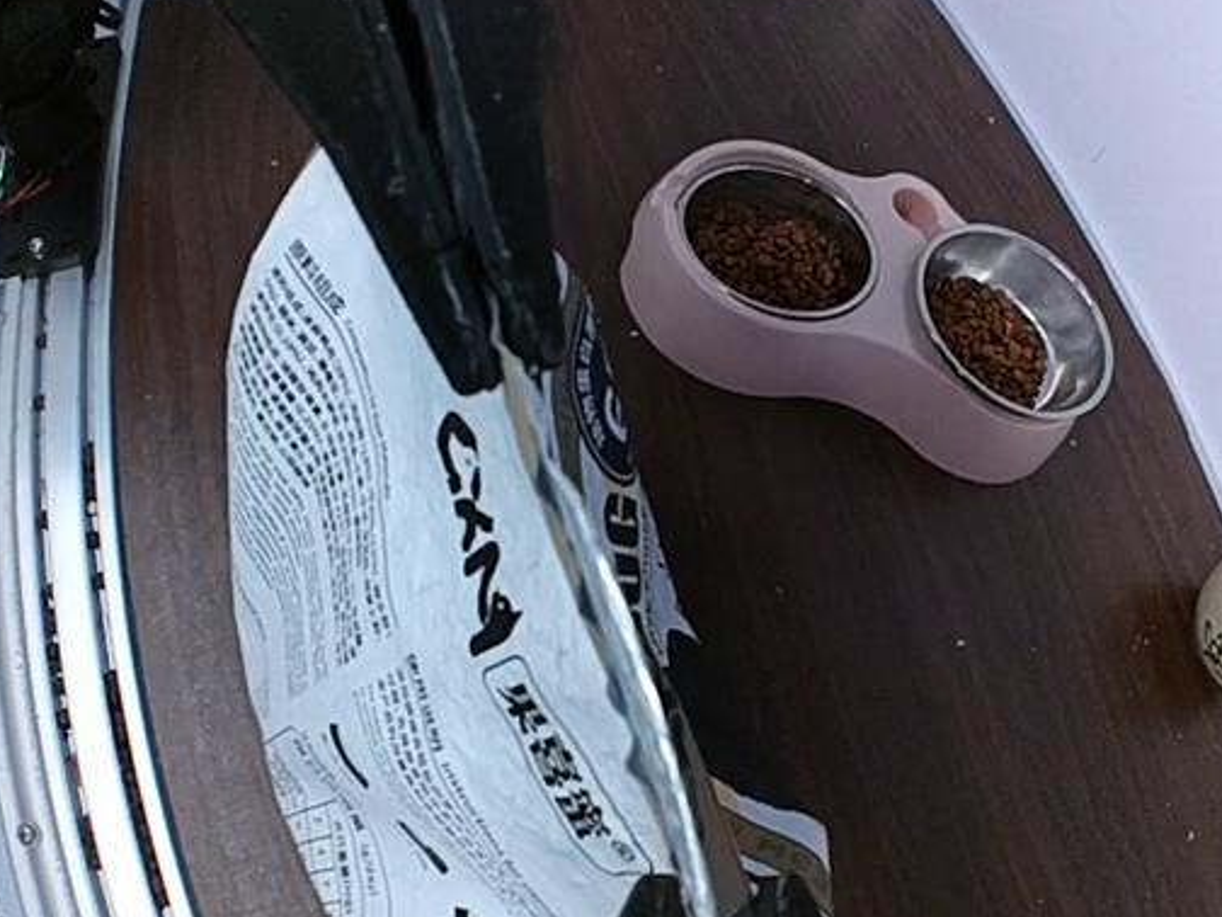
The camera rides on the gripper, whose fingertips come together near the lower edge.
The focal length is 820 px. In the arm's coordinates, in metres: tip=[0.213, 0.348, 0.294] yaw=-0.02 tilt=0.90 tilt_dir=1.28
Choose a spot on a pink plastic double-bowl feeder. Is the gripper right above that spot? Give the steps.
Pink plastic double-bowl feeder: pixel (869, 352)
Where the gripper would land: (523, 847)
Gap right in the picture ≈ 0.164 m
Gap up in the picture ≈ 0.254 m
Picture right, in the arm's axes = (cos(yaw), sin(yaw)) = (cos(-0.02), sin(-0.02)) = (1.000, -0.020)
Picture up, in the arm's axes = (-sin(yaw), cos(yaw)) = (0.020, 1.000)
Move = gap right × picture right + gap up × picture up = 0.164 × (1.000, -0.020) + 0.254 × (0.020, 1.000) = (0.169, 0.251) m
New position = tip + move = (0.213, 0.348) + (0.169, 0.251) = (0.382, 0.599) m
Distance to move = √(0.169² + 0.251²) = 0.303 m
Lined up (within 0.02 m)? 0.303 ≥ 0.02, so no
